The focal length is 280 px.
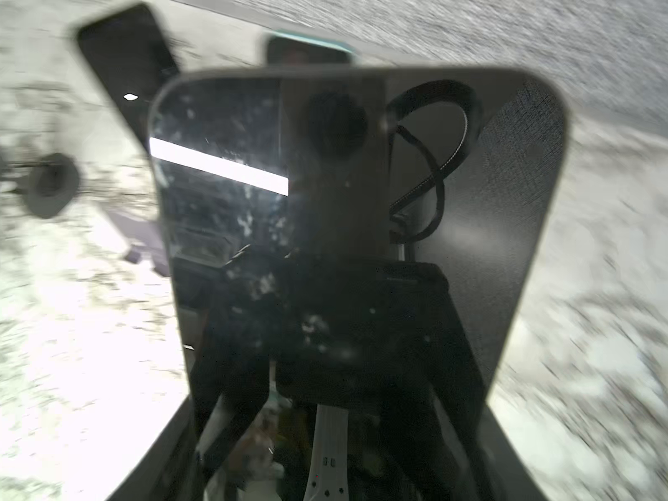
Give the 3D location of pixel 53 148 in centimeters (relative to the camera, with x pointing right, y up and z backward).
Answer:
(-38.0, 12.9, -32.7)

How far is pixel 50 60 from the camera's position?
1.155ft

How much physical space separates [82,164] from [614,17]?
2.112 ft

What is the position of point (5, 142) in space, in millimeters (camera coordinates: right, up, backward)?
(-451, 139, -322)

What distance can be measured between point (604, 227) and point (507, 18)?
0.256 m

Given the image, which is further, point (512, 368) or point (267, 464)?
point (512, 368)

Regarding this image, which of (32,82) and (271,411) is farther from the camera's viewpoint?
(32,82)

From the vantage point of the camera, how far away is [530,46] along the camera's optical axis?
0.379 m

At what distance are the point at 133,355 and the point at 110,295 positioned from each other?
7.2cm

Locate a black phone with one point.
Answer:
(341, 218)

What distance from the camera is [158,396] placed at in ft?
0.932

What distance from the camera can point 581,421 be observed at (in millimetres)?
320

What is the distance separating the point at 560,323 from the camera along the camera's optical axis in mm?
338

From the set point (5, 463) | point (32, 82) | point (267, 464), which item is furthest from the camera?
point (32, 82)

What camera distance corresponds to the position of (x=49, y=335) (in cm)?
28.4

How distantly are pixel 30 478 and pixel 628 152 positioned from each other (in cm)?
75.6

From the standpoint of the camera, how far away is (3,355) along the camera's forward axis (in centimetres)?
27.5

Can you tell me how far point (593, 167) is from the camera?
1.246 feet
